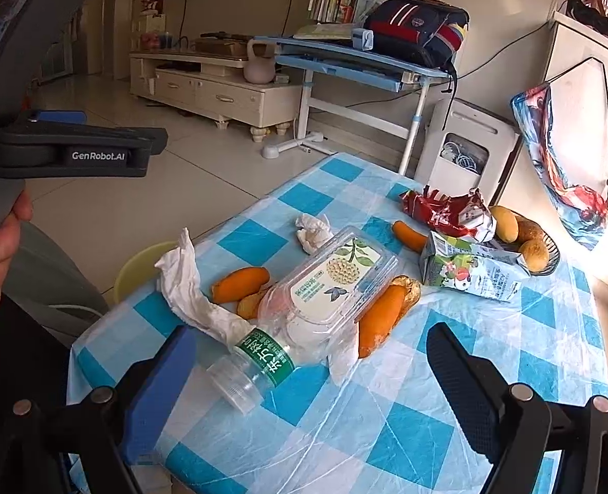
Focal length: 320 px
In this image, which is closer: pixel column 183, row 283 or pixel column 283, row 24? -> Pixel column 183, row 283 sits closer.
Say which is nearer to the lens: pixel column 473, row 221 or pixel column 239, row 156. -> Pixel column 473, row 221.
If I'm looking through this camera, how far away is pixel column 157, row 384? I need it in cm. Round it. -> It's about 8 cm away.
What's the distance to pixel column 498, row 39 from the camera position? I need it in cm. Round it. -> Pixel column 498, row 39 sits about 96 cm away.
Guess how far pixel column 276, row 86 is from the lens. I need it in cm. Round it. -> Close to 146 cm.
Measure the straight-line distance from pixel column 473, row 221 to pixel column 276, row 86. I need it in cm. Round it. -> roughly 141 cm
